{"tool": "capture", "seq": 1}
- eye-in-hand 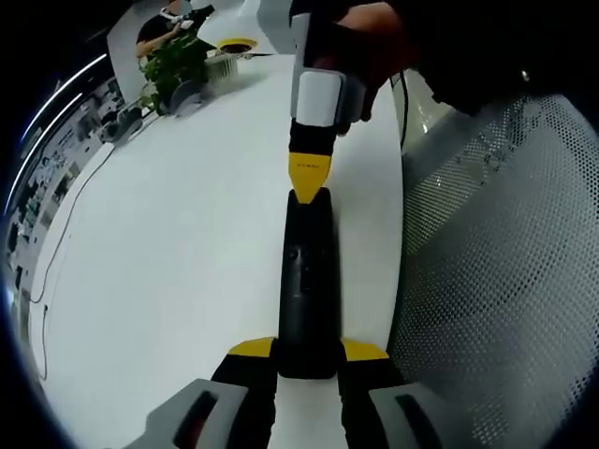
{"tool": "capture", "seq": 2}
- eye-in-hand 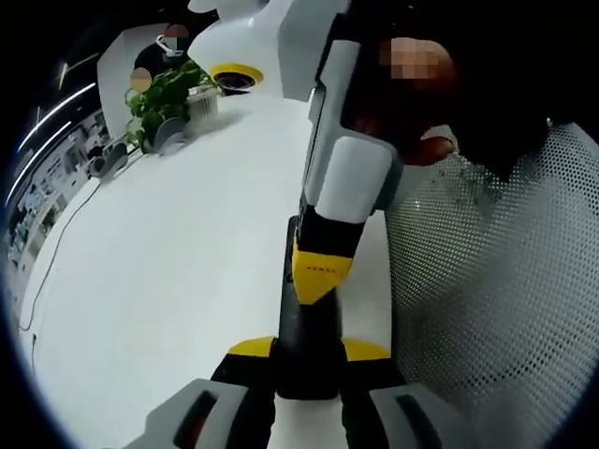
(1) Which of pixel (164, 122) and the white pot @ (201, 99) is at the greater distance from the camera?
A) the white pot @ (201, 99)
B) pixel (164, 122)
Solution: A) the white pot @ (201, 99)
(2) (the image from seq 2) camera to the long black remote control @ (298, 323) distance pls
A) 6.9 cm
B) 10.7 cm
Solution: B) 10.7 cm
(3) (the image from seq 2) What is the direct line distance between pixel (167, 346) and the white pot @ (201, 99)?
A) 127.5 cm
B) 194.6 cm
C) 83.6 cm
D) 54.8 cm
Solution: D) 54.8 cm
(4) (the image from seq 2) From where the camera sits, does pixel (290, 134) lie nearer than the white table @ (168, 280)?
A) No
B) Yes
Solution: A) No
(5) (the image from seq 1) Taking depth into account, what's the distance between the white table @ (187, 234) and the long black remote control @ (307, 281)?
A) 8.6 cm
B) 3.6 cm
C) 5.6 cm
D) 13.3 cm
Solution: D) 13.3 cm
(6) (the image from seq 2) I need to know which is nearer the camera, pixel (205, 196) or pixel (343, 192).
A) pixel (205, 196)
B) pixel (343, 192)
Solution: B) pixel (343, 192)
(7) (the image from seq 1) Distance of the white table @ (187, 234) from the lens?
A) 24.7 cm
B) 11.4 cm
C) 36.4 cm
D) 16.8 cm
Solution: D) 16.8 cm
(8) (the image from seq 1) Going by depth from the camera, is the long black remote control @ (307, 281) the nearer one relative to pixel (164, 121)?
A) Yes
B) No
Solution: A) Yes
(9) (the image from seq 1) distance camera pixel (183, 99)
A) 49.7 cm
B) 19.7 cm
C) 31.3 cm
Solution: C) 31.3 cm
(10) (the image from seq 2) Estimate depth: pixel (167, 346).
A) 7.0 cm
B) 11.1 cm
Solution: B) 11.1 cm
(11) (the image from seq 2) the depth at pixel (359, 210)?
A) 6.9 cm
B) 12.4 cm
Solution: A) 6.9 cm
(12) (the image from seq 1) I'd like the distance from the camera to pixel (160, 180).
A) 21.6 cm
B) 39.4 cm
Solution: A) 21.6 cm
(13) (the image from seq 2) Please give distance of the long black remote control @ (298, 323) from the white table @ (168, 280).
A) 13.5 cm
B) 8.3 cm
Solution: A) 13.5 cm
